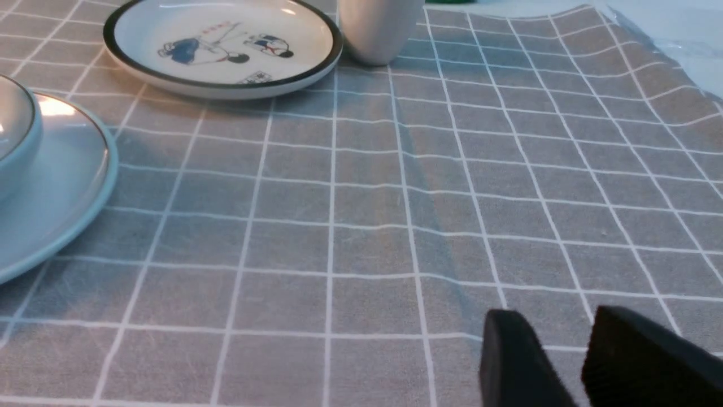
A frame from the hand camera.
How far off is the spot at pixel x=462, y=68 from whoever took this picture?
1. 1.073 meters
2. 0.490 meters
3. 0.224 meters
2
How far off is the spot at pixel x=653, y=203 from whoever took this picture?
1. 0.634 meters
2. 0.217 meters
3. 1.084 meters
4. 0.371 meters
4
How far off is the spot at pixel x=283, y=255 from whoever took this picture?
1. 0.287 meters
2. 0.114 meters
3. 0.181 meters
1
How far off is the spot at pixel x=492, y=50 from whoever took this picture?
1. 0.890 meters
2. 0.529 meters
2
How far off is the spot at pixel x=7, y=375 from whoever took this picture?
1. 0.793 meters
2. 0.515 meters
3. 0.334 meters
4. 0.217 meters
4
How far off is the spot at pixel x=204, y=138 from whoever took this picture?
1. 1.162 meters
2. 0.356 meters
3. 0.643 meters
2
